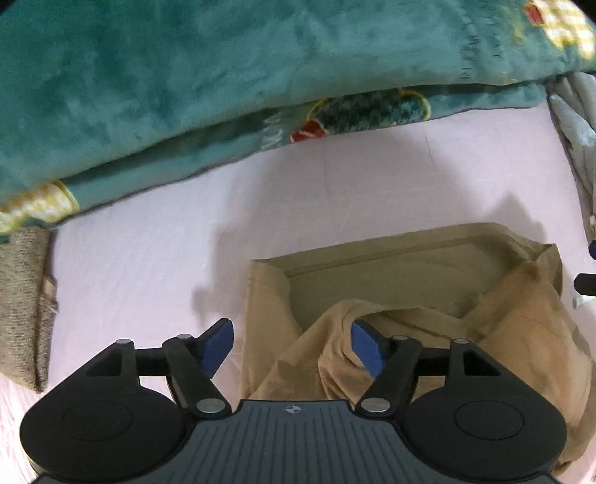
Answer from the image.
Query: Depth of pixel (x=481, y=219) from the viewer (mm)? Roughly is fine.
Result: about 255 mm
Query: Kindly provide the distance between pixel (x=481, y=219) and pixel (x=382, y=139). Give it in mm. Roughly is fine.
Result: about 142 mm
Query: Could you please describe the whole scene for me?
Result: A black gripper with blue-tipped fingers reaches in from the bottom of the view, over a pale pink sheet. A crumpled piece of tan fabric lies beneath and beside it, and a plush teal blanket with colourful patterned patches stretches across the top. A brown textured fabric item sits at the left edge, and some grey fabric is visible at the upper right.
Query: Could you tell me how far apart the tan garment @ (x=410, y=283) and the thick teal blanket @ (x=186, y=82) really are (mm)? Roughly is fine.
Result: about 252 mm
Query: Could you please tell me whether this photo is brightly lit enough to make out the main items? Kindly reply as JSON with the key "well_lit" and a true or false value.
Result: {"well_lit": true}
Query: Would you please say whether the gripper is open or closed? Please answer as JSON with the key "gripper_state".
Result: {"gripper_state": "open"}
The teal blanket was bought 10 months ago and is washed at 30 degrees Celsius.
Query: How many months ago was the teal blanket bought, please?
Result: The teal blanket was bought 10 months ago.
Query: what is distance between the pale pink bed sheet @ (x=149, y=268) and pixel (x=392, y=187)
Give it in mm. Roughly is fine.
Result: about 262 mm
